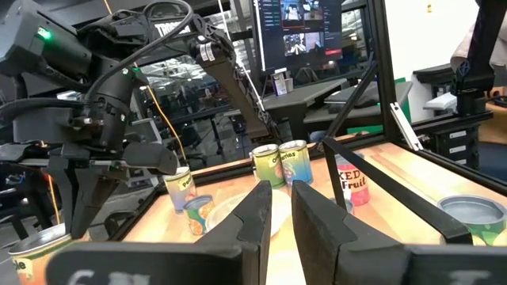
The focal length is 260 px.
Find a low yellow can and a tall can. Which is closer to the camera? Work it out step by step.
Low yellow can: at (32, 252), depth ≈ 25.9 cm
Tall can: at (264, 153), depth ≈ 60.9 cm
Comparison: 25.9 < 60.9
Closer to the camera: low yellow can
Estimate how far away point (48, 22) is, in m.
0.252
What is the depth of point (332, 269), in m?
0.063
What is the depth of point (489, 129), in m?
1.136
